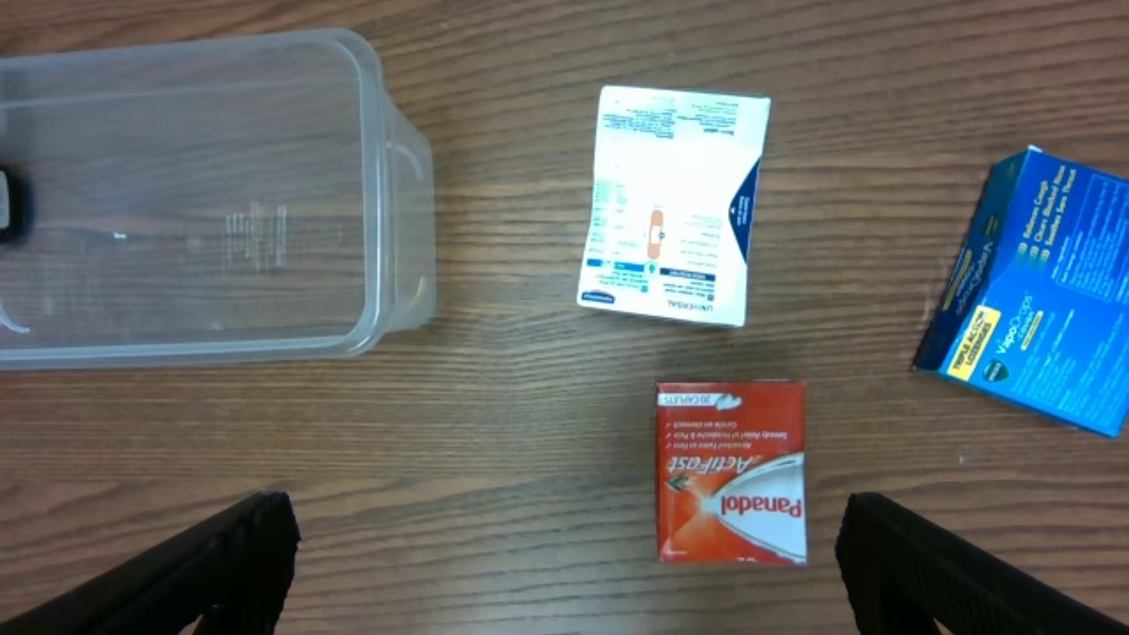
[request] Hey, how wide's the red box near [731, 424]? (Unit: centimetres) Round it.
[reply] 7 centimetres
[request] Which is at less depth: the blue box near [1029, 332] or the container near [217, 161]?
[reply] The blue box
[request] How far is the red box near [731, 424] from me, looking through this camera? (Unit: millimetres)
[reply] 275 millimetres
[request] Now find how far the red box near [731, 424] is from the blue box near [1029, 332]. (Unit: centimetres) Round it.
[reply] 14 centimetres
